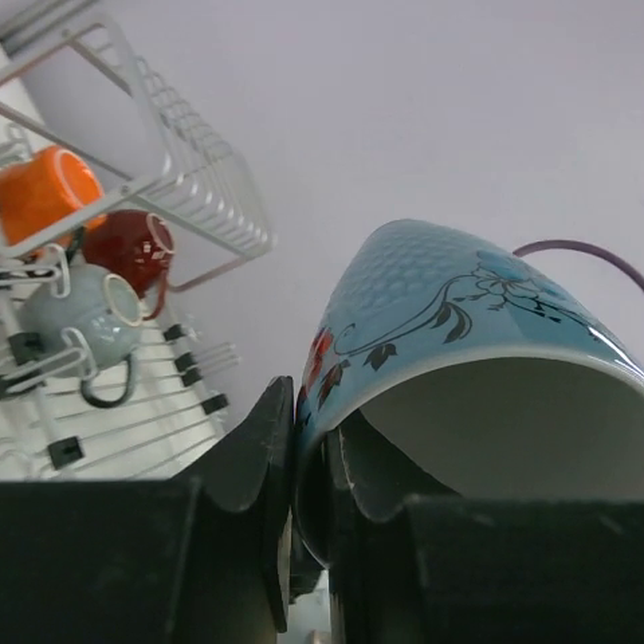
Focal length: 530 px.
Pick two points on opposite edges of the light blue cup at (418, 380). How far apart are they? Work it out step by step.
Real span ≈ 6.7 cm
Edge pixels: (296, 402), (620, 344)
Apparent span = √((620 − 296)² + (402 − 344)²) = 329 px
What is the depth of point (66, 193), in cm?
46.6
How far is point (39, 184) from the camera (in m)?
0.465
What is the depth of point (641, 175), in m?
0.743
